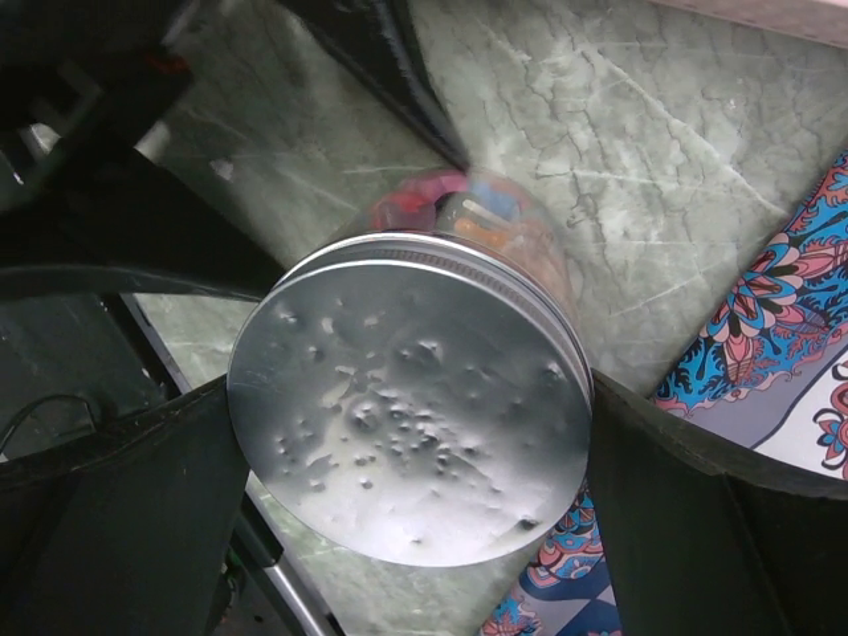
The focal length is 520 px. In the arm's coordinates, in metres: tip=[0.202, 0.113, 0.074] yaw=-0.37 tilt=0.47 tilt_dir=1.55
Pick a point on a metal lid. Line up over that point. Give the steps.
Metal lid: pixel (407, 383)
Where the gripper would land: (415, 380)
Gap right in the picture: about 0.006 m
Gap up in the picture: about 0.021 m
Picture right, in the arm's axes = (cos(yaw), sin(yaw)) = (cos(-0.37), sin(-0.37)) = (0.932, -0.362)
Picture up, in the arm's axes = (-sin(yaw), cos(yaw)) = (0.362, 0.932)
Move = gap right * picture right + gap up * picture up = 0.006 * (0.932, -0.362) + 0.021 * (0.362, 0.932) = (0.013, 0.017) m
Target = tip + move = (0.202, 0.113) + (0.013, 0.017) = (0.215, 0.130) m
Distance to move = sqrt(0.013^2 + 0.017^2) = 0.021 m
Lined up to begin with (within 0.02 m)? 0.021 >= 0.02, so no
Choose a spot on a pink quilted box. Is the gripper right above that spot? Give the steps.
Pink quilted box: pixel (804, 23)
Where the gripper would land: (415, 380)
Gap right in the picture: about 0.104 m
Gap up in the picture: about 0.093 m
Picture right, in the arm's axes = (cos(yaw), sin(yaw)) = (cos(-0.37), sin(-0.37)) = (0.932, -0.362)
Picture up, in the arm's axes = (-sin(yaw), cos(yaw)) = (0.362, 0.932)
Move = gap right * picture right + gap up * picture up = 0.104 * (0.932, -0.362) + 0.093 * (0.362, 0.932) = (0.131, 0.049) m
Target = tip + move = (0.202, 0.113) + (0.131, 0.049) = (0.333, 0.162) m
Distance to move = sqrt(0.131^2 + 0.049^2) = 0.140 m
Lined up (within 0.02 m)? 0.140 >= 0.02, so no
